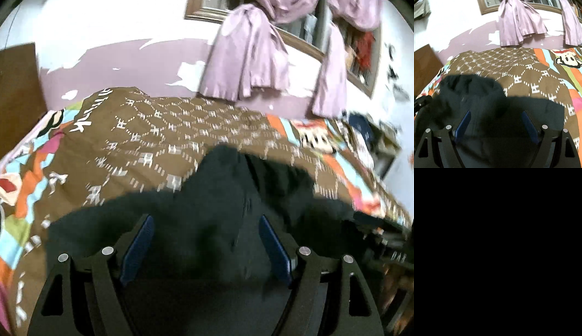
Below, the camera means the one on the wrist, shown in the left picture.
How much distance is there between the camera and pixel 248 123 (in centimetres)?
61.8

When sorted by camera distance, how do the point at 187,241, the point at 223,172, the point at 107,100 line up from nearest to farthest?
the point at 187,241
the point at 223,172
the point at 107,100

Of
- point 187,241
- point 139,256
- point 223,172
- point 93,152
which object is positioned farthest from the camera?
point 93,152

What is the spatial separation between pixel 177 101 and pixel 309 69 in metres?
0.850

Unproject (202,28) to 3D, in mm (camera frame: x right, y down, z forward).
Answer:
(-21, -681, 618)

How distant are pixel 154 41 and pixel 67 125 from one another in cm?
55.4

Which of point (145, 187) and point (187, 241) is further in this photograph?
point (145, 187)

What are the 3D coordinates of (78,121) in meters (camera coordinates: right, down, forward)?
(-0.427, -0.157, 0.428)

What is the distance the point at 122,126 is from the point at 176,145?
0.191m

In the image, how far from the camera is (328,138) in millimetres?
774

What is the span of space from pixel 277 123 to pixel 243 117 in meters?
0.176

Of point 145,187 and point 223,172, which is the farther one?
point 145,187

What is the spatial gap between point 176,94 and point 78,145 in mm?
594

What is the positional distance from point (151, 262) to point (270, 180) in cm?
20.2

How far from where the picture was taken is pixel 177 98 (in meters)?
0.710

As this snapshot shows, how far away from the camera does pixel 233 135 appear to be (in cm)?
52.6

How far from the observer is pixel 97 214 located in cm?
15.4

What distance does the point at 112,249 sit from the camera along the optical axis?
68 millimetres

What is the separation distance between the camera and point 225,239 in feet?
0.587

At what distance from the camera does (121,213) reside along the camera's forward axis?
0.165 metres

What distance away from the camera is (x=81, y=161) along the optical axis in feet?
1.007

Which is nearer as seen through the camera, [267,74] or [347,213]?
[347,213]

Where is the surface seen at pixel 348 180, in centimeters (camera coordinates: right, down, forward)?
(61.3, 4.9, 54.4)
